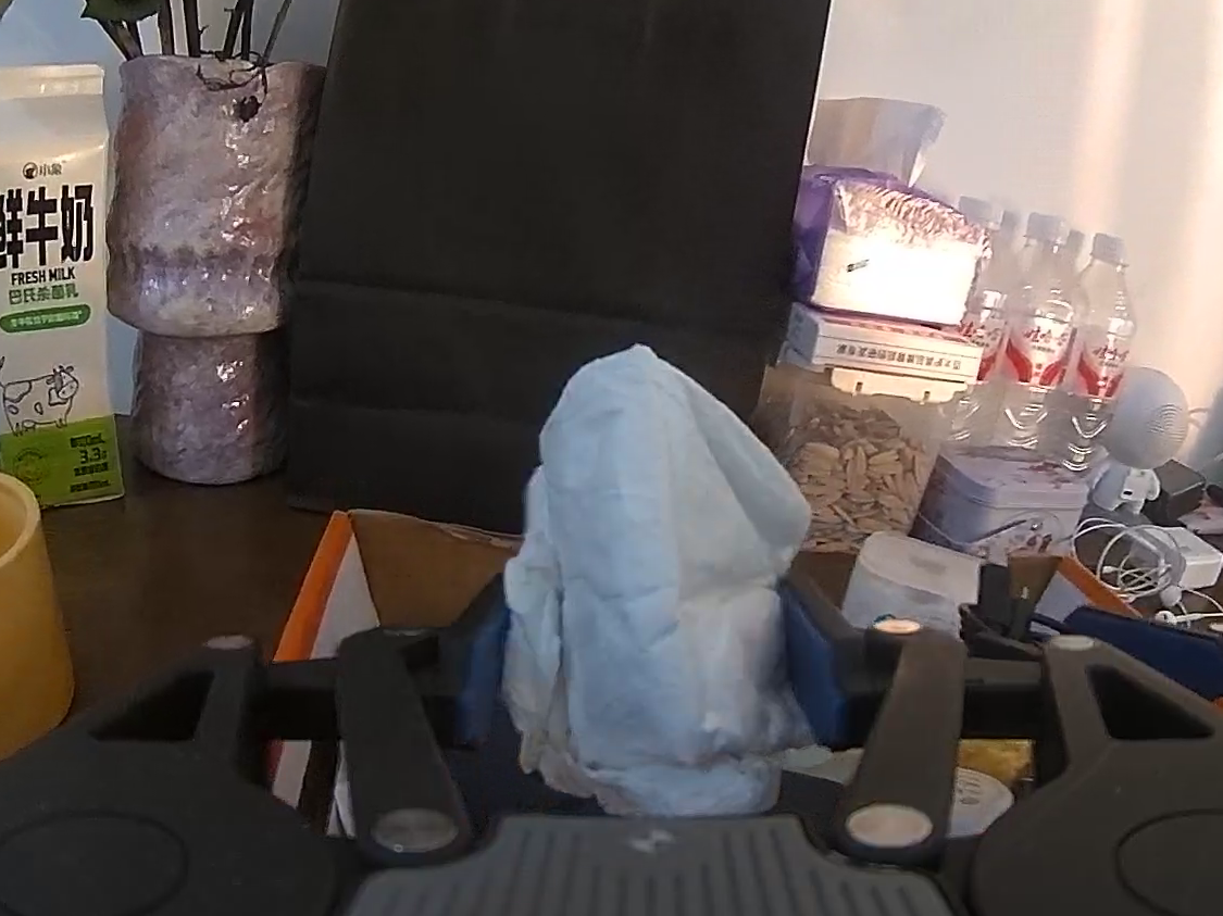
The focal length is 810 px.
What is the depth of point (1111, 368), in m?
0.56
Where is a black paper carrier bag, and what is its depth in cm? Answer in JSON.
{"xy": [552, 213], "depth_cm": 40.9}
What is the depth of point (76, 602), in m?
0.30
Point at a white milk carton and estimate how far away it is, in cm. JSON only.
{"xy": [47, 289], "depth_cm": 32.7}
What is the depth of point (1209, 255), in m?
0.61
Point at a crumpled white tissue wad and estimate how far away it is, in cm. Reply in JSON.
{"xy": [661, 593], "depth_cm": 11.4}
